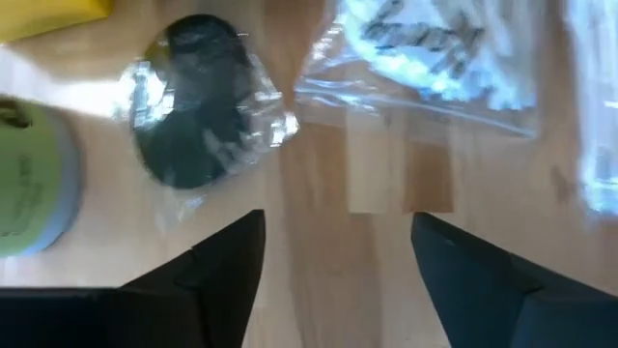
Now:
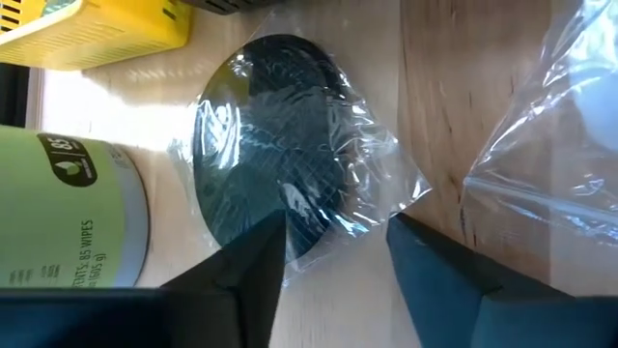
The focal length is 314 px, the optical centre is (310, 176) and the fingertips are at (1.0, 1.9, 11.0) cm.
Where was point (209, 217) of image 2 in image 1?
[147, 154]
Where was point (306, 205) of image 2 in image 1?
[216, 143]
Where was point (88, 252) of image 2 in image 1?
[26, 181]
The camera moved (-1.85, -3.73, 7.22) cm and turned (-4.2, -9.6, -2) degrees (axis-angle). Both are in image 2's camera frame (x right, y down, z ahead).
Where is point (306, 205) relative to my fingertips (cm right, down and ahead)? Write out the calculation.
Same point in image 1: (216, 143)
Lens distortion: small
Without the rotation = (216, 143) rotated by (4.2, 9.6, 2) degrees = (272, 119)
Shift in y = 119 − 205 = -86 px
Pixels from centre = 119 − 176 = -57 px
Depth = (focal length × move down − pixels from centre × move ahead) ÷ shift = (314 × (-3.73) − (-57) × 7.22) ÷ (-86) = (-1171.22 − (-411.54)) ÷ (-86) = -759.68 ÷ (-86) = 8.8 cm
Right of the camera = (x − centre x) × depth ÷ focal length = (306 − 310) × 8.8 ÷ 314 = -0.1 cm
Down from the camera = (y − centre y) × depth ÷ focal length = (205 − 176) × 8.8 ÷ 314 = 0.8 cm
From the fingertips = (right, down, depth) − fingertips = (-0.1, 0.8, 8.8) − (1.0, 1.9, 11.0) = (-1.1, -1.1, -2.2) cm
Would the fingertips close on that exact spot? maybe
